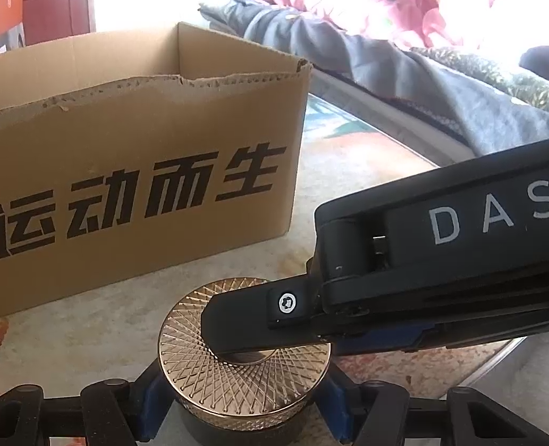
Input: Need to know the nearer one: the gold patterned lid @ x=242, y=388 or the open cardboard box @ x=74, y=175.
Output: the gold patterned lid
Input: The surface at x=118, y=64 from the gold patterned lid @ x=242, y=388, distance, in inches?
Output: approx. 12 inches
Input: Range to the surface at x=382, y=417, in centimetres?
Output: approx. 8 centimetres
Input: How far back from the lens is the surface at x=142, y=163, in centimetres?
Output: approx. 17 centimetres
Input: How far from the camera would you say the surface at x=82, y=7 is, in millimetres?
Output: approx. 1562 millimetres
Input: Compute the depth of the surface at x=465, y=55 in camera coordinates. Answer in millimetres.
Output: approx. 479 millimetres
